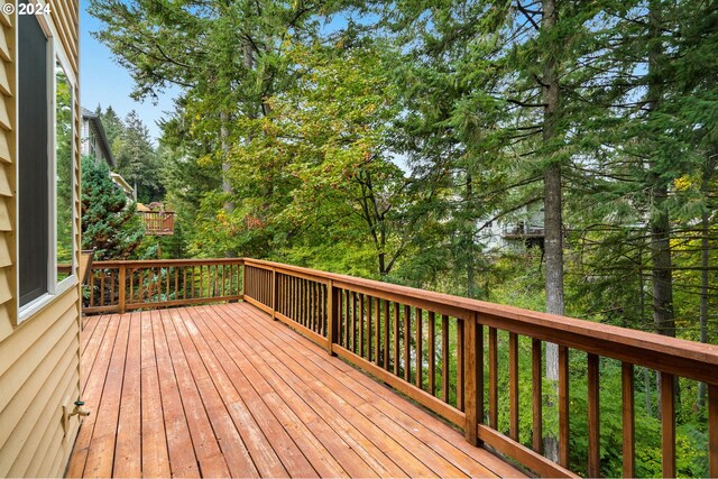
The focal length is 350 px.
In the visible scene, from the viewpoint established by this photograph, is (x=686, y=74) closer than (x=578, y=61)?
Yes

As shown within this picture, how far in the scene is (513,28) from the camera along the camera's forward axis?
17.9 ft

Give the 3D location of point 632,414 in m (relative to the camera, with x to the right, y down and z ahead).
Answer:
(1.11, 0.71, 1.42)

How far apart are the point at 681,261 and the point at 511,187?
16.6 feet

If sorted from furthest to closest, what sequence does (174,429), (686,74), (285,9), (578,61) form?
1. (285,9)
2. (578,61)
3. (686,74)
4. (174,429)

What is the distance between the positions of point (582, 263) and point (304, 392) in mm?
6343

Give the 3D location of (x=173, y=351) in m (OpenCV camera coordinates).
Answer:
(-1.96, 1.19, 3.67)

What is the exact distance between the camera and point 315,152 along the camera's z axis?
267 inches

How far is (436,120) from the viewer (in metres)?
5.78

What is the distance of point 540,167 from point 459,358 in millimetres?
3505

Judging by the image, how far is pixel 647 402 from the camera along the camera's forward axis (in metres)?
7.16

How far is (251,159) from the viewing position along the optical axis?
7082mm

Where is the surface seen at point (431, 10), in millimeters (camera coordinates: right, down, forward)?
(1285, -4063, 6172)

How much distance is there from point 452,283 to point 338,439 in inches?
202

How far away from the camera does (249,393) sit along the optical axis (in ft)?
8.82

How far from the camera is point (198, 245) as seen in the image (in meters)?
9.44

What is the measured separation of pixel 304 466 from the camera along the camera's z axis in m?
1.83

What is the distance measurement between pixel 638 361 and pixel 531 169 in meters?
4.03

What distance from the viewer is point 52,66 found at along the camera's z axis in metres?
1.61

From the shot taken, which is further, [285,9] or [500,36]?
[285,9]

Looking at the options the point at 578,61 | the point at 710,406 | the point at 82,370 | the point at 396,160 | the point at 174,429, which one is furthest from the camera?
the point at 396,160

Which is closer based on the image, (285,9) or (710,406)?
(710,406)

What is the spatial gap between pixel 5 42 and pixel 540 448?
265 cm
